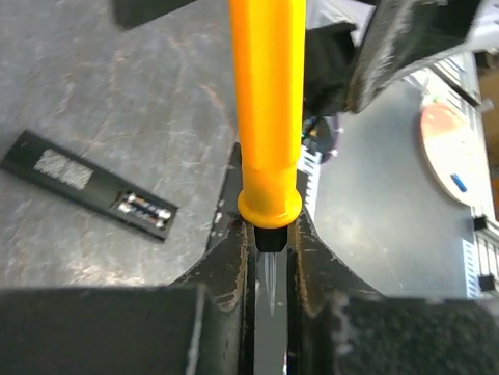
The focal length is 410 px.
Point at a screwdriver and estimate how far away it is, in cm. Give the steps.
Location: (266, 84)
Endpoints: (239, 127), (301, 127)
Apparent span = 301 - 239 = 62 px
Physical span ~ 1.5 cm
Distance = focal length * physical span / apparent span = 410 * 1.5 / 62 = 9.9 cm
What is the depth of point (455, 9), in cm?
15.5
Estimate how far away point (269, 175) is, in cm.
10.8
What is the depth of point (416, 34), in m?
0.14
